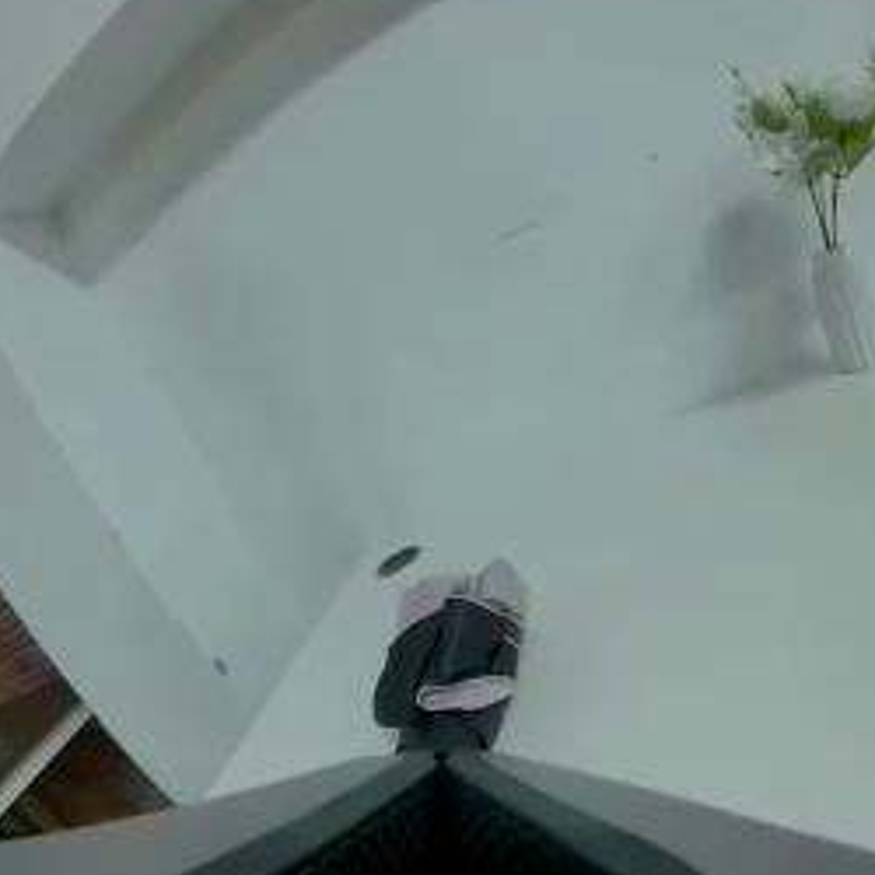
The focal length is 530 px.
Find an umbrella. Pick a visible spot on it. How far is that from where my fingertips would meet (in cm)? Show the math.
Where the fingertips would meet: at (403, 748), depth: about 10.7 cm
Umbrella: at (449, 652), depth: about 30.9 cm
Ahead = object depth - fingertip depth = 30.9 - 10.7 = 20.2 cm
Right of the fingertips: about 1.5 cm
Down from the fingertips: about 3.8 cm
Distance = sqrt(ahead^2 + right^2 + down^2) = sqrt(20.2^2 + 1.5^2 + 3.8^2) = 20.6 cm
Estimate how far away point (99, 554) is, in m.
0.669
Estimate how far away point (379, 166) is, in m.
0.563
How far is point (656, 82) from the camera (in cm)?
45.7
